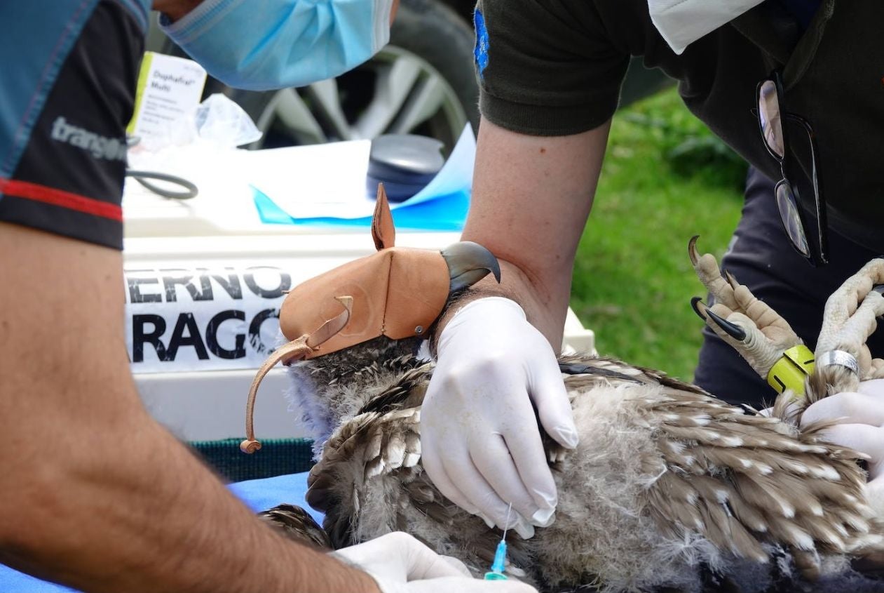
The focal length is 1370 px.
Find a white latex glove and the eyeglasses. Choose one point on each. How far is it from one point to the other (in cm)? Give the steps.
White latex glove: pixel (495, 415), depth: about 97.5 cm
Eyeglasses: pixel (786, 186), depth: about 106.1 cm
Difference across the image: about 28.5 cm
Depth difference = 106.1 - 97.5 = 8.6 cm
Straight-line distance = sqrt(difference across the image^2 + depth difference^2) = sqrt(28.5^2 + 8.6^2) = 29.8 cm
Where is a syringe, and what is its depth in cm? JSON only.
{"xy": [500, 554], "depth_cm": 95.4}
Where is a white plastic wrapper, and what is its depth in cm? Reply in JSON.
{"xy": [224, 122], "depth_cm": 164.3}
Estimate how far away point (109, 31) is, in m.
0.722
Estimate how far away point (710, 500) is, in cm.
94.6
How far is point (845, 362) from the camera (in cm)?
102.7
